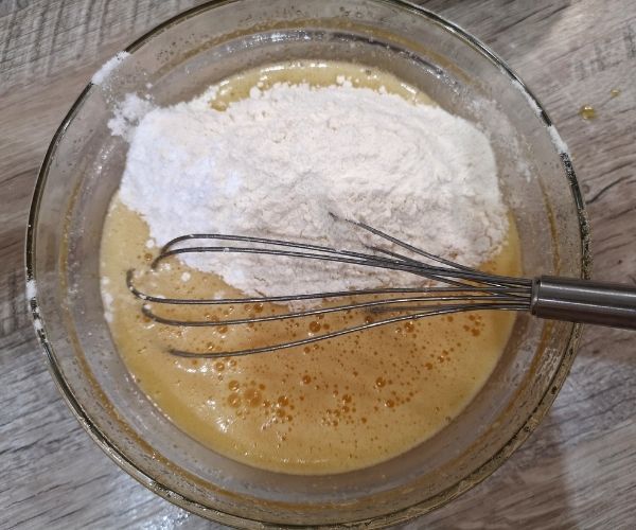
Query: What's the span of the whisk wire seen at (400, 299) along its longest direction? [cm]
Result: About 15.9 centimetres.
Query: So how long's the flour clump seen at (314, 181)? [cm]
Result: About 15.7 centimetres.
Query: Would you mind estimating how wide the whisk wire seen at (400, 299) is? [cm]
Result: About 4.5 centimetres.
